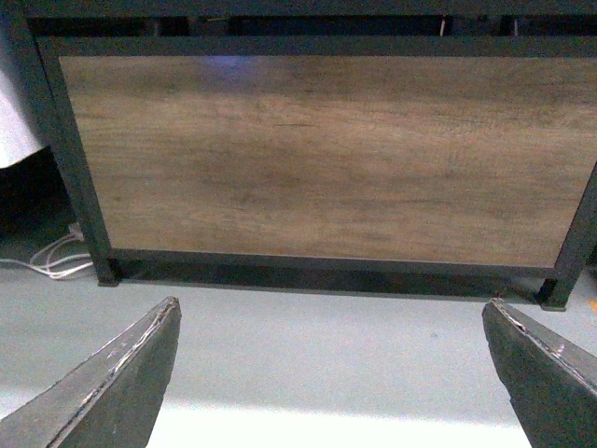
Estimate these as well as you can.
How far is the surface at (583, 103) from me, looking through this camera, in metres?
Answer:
0.595 m.
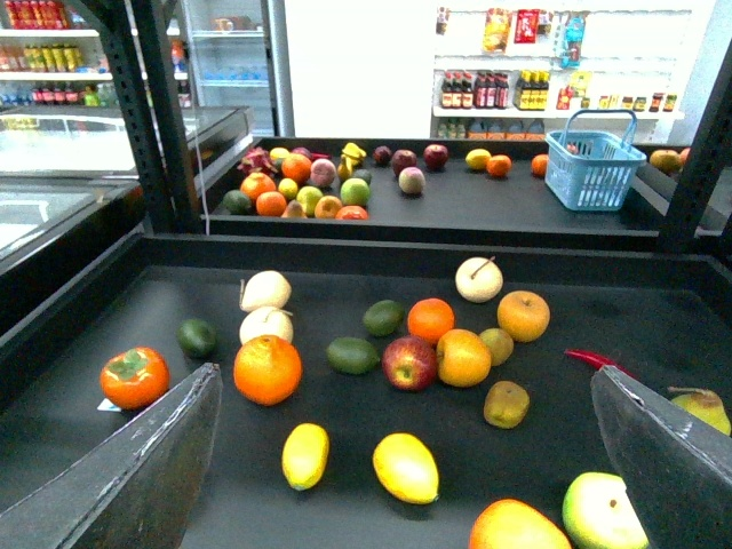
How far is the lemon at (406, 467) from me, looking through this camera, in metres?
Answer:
0.533 m.
